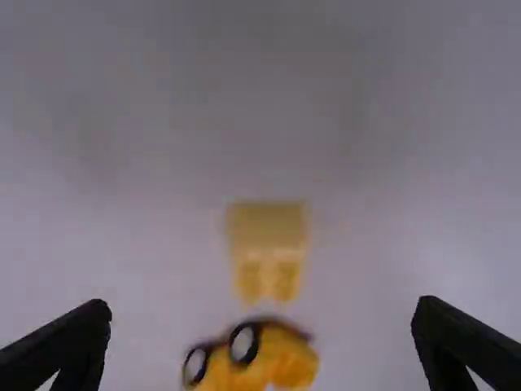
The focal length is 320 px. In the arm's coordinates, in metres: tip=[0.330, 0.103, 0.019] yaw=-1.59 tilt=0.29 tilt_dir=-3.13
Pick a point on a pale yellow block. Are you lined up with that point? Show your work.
Pale yellow block: at (266, 231)
Spot straight below the gripper: (262, 192)
Error right in the picture ≈ 0.002 m
Error up in the picture ≈ -0.019 m
Picture right, in the arm's axes = (cos(yaw), sin(yaw)) = (cos(-1.59), sin(-1.59)) = (-0.019, -1.000)
Picture up, in the arm's axes = (-sin(yaw), cos(yaw)) = (1.000, -0.019)
Move = error right × picture right + error up × picture up = 0.002 × (-0.019, -1.000) + (-0.019) × (1.000, -0.019) = (-0.019, -0.002) m
Target = tip + move = (0.330, 0.103) + (-0.019, -0.002) = (0.311, 0.101) m
Distance to move = √((-0.019)² + (-0.002)²) = 0.019 m
Lined up (within 0.02 m)? 0.019 < 0.02, so yes
